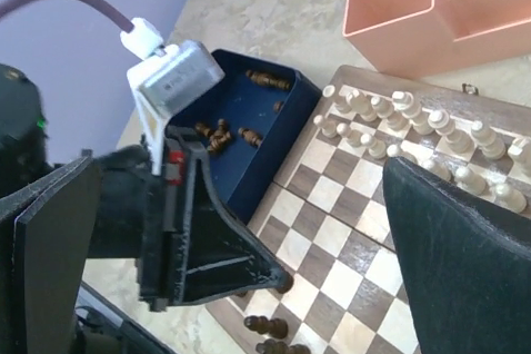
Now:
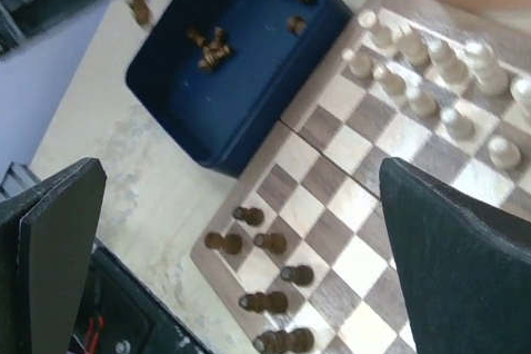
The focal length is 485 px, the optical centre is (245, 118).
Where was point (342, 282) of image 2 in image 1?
[330, 300]
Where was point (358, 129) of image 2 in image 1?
[332, 177]
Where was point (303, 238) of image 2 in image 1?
[296, 271]
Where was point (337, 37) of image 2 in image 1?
[311, 112]
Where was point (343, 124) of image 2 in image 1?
[321, 174]
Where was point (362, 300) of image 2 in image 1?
[346, 310]
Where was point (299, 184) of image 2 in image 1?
[290, 228]
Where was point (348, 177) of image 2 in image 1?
[327, 215]
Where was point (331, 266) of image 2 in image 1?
[320, 289]
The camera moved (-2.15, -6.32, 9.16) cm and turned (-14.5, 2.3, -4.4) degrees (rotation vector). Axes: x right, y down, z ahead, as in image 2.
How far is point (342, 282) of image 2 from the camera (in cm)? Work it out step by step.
Match in image 1: (330, 300)
Lens distortion: small
Corrected for the turn = (330, 300) rotated by (14.5, -2.3, 4.4) degrees = (297, 174)
Shift in y = 174 - 282 = -108 px
Pixels from centre = 174 - 118 = 56 px
Depth = (focal length * move down - pixels from centre * move ahead) / shift = (485 * (-6.32) - 56 * 9.16) / (-108) = (-3065.2 - 512.96) / (-108) = -3578.16 / (-108) = 33.1 cm
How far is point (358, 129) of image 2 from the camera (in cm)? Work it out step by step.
Match in image 1: (332, 177)
Lens distortion: small
Corrected for the turn = (332, 177) rotated by (14.5, -2.3, 4.4) degrees = (312, 59)
Shift in y = 59 - 129 = -70 px
Pixels from centre = 59 - 118 = -59 px
Depth = (focal length * move down - pixels from centre * move ahead) / shift = (485 * (-6.32) - (-59) * 9.16) / (-70) = (-3065.2 - (-540.44)) / (-70) = -2524.76 / (-70) = 36.1 cm
